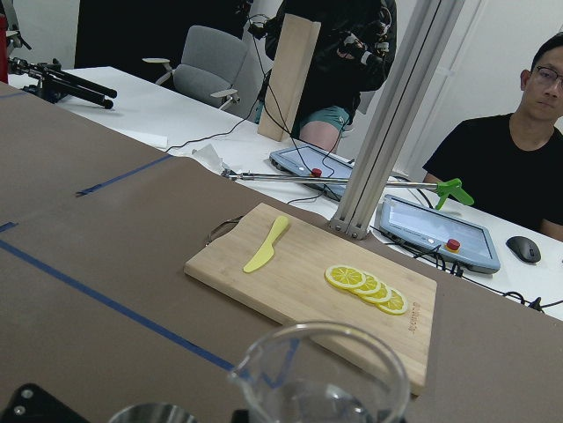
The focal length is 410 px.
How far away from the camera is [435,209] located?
1.230 metres

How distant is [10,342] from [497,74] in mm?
2519

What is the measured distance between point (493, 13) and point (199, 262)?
2308 mm

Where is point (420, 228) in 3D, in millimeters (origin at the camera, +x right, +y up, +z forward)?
(352, -48, 1041)

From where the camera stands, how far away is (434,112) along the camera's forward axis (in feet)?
7.996

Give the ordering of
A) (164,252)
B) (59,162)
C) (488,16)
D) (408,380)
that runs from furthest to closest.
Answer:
(488,16)
(59,162)
(164,252)
(408,380)

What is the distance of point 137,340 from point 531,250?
42.43 inches

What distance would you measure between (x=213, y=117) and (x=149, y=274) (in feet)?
3.338

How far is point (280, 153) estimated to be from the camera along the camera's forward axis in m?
1.239

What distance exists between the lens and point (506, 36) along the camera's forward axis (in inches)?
85.46

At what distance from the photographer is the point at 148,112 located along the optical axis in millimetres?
1333

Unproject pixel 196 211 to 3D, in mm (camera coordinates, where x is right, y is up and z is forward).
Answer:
(-146, -3, 690)

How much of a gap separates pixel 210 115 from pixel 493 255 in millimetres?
1007

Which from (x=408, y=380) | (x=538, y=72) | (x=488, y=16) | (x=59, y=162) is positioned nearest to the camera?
(x=408, y=380)

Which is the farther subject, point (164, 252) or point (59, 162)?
point (59, 162)

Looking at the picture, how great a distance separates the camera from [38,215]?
57.4cm

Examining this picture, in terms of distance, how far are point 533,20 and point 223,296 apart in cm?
236.3

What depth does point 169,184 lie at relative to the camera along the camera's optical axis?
0.745 m

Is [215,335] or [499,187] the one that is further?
[499,187]

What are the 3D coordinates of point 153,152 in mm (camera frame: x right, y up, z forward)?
(-266, 118, 840)

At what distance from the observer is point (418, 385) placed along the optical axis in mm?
467

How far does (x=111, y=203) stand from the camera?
64.5cm

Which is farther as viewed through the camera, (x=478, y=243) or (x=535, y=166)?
(x=535, y=166)
